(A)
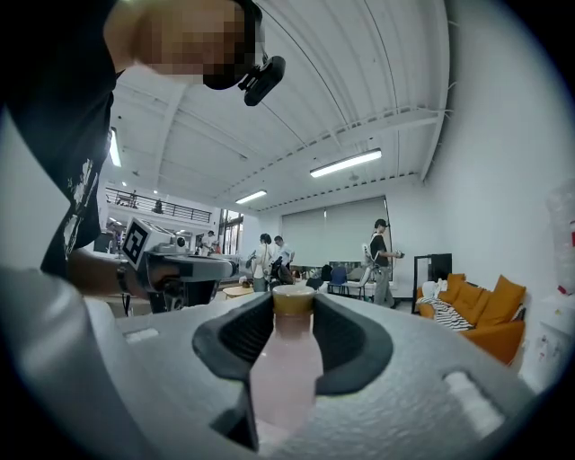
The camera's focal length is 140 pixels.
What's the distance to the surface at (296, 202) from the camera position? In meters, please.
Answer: About 4.98m.
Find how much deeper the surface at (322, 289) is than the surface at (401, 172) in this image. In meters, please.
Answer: Around 0.96m, I think.
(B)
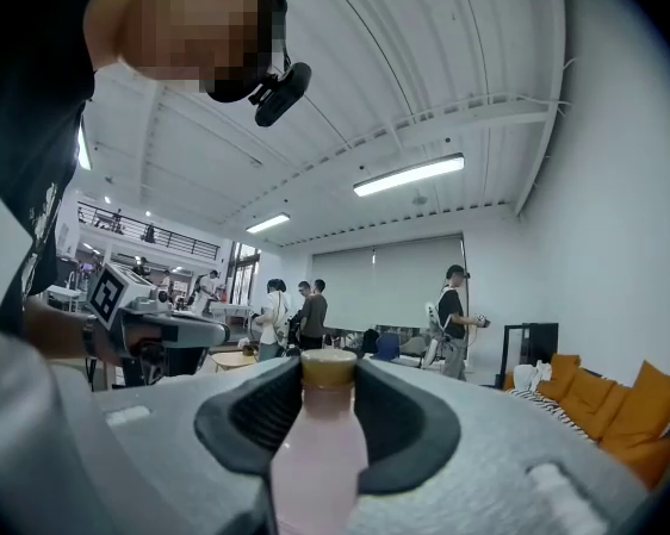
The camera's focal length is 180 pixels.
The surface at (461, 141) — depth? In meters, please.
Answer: Estimated at 1.59m.
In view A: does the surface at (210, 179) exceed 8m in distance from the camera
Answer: no
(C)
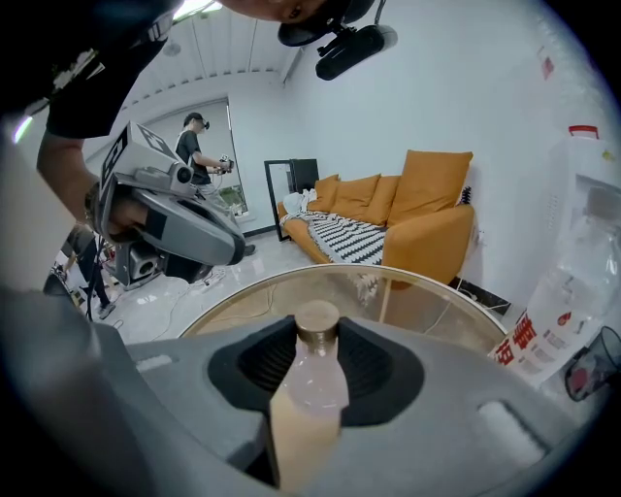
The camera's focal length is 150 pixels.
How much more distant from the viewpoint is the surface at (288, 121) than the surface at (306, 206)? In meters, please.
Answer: The surface at (288, 121) is 0.44m farther back.
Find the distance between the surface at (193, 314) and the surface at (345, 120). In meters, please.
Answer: Around 2.32m, point to point.
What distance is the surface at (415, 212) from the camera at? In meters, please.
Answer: Estimated at 0.68m.
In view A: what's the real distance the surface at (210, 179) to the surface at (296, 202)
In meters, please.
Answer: About 2.97m apart.
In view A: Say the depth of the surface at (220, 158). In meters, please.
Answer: Close to 2.51m.
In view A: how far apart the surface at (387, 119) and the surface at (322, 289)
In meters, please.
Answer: Roughly 4.10m in a straight line.
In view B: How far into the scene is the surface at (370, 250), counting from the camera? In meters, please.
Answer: It's roughly 4.25m from the lens.
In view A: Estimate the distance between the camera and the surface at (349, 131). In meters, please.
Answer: It's 1.78m away.
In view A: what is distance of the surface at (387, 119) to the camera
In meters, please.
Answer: The surface at (387, 119) sits about 1.39m away.
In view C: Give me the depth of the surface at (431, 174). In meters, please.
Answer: About 0.62m from the camera.
